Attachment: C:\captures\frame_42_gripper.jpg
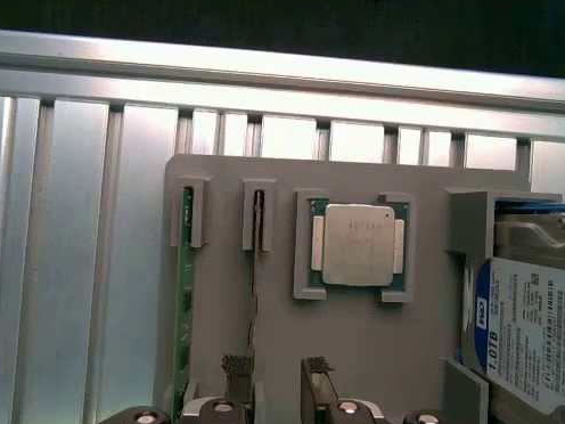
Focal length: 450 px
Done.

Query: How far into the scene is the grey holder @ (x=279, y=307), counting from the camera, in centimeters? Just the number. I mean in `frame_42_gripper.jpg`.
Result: 24.9
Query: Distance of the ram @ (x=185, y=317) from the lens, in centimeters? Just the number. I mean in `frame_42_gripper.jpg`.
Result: 23.1
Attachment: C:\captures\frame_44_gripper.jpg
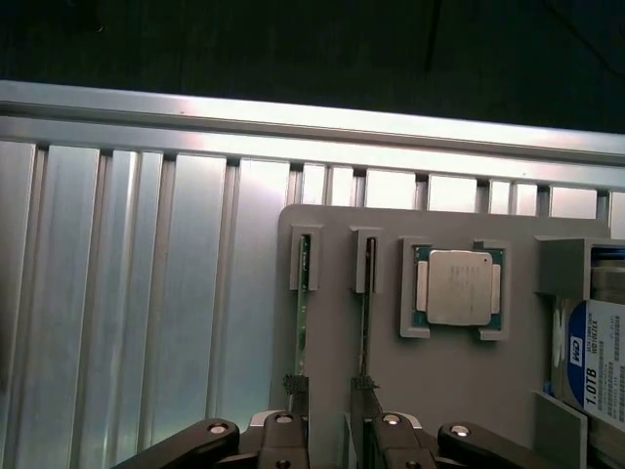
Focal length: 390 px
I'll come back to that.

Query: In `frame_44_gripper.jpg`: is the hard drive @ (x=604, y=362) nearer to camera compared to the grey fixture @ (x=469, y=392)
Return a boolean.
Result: true
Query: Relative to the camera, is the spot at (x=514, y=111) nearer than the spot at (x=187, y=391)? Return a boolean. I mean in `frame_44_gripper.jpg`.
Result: false
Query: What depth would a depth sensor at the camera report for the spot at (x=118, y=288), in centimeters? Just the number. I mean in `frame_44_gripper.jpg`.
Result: 23.5
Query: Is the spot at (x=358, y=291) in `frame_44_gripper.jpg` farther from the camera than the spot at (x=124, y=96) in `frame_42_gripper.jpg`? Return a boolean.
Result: false
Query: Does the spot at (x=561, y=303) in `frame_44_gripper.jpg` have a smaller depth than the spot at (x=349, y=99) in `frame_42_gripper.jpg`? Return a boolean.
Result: true
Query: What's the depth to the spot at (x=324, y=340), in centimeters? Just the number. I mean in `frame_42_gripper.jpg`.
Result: 25.2
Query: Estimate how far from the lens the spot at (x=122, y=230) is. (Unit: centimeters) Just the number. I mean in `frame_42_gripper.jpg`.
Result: 24.8
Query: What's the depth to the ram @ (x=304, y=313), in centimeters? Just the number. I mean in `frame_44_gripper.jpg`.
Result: 22.1
